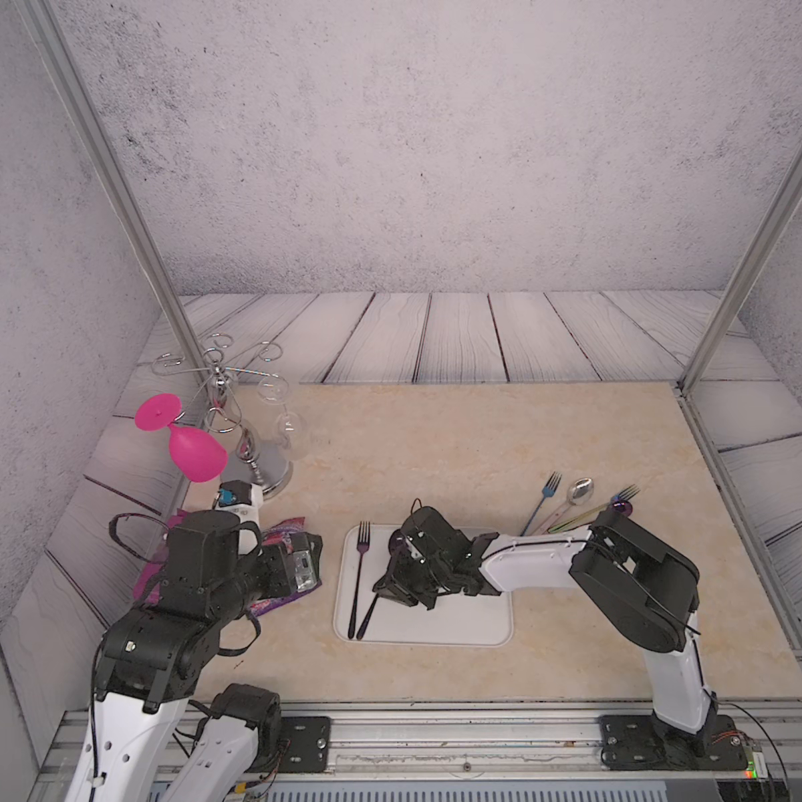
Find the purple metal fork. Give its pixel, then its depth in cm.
(363, 529), 97.4 cm
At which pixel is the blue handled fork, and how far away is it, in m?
(549, 488), 1.047 m
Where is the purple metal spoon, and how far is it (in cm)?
(364, 623), 86.5 cm
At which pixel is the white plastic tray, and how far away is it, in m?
(452, 617), 0.862 m
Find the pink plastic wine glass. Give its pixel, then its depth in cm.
(198, 454), 87.8 cm
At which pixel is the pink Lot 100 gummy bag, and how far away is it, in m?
(146, 587), 0.486 m
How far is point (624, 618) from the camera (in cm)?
51.4
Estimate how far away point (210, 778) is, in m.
0.563
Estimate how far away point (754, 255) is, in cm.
98.5
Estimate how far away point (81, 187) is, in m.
0.825
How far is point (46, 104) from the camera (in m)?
0.746
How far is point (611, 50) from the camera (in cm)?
76.0
